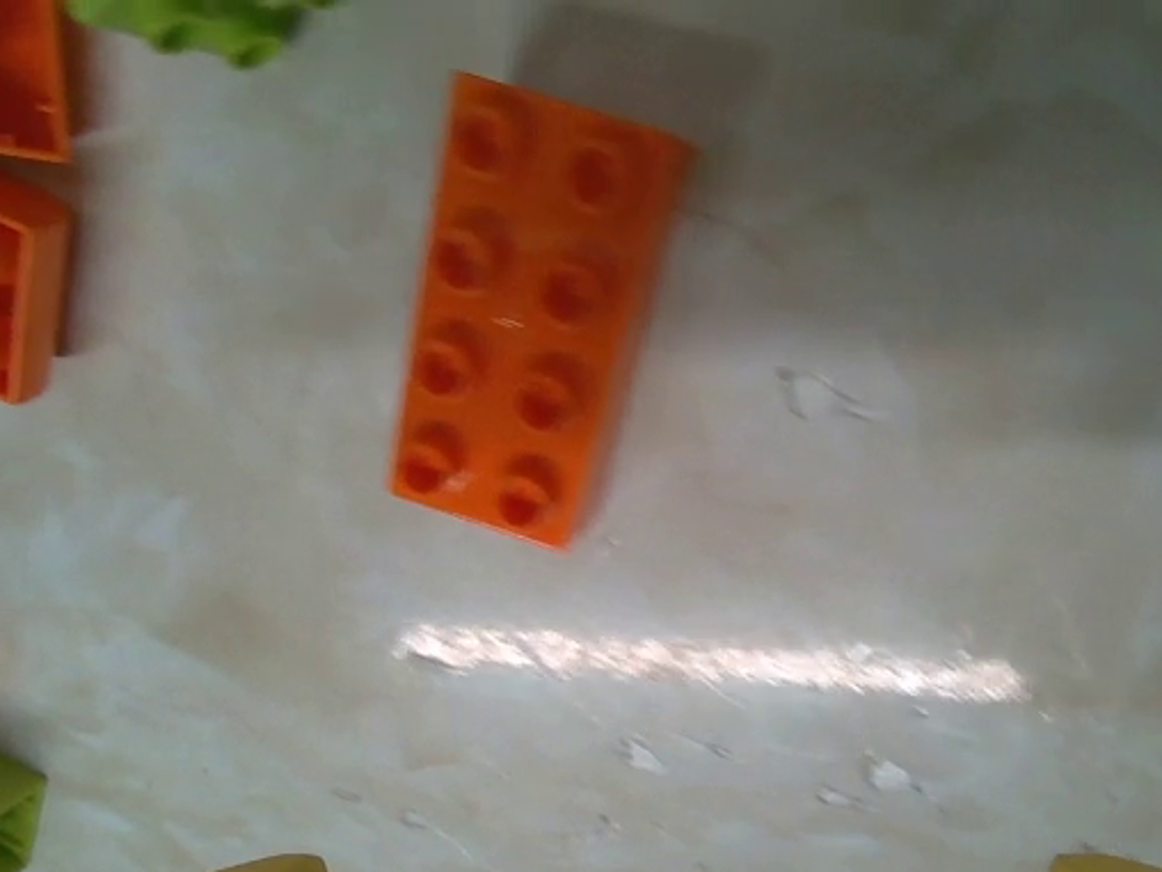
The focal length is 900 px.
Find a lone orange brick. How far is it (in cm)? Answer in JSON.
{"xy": [538, 307], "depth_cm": 12.7}
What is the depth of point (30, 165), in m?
0.156
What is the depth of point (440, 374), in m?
0.135
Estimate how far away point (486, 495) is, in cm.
14.2
